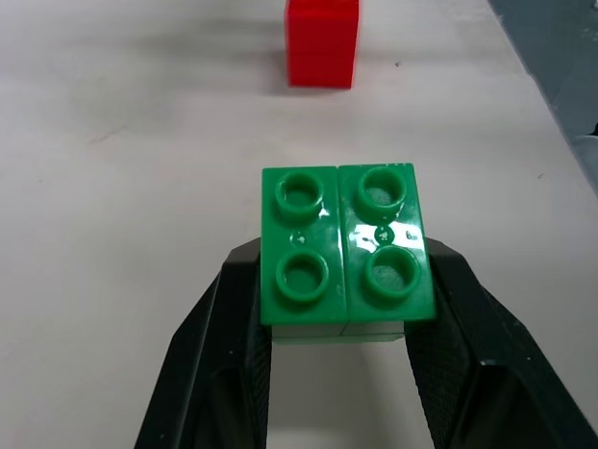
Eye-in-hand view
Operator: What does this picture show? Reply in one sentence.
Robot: A black two-fingered gripper holds a green studded block above a pale surface, with a red block behind it.
Operator: I'm trying to figure out if the surface at (229,163) or the small green studded plastic cube at (348,250) is closer to the camera. Which? Reply in plain English.
Robot: Looking at the surface at (229,163) and the small green studded plastic cube at (348,250), the camera sits closer to the small green studded plastic cube at (348,250).
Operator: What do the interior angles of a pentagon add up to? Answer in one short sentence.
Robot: They add up to 540 degrees.
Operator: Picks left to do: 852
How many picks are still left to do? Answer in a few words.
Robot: 852 picks
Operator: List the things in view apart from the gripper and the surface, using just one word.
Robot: Blocks
Operator: Is the surface at (395,112) less than 90mm away from where the picture was taken?
Robot: Nope
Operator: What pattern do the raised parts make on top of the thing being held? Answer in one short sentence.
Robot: Four round, hollow-topped studs are arranged in two rows of two.
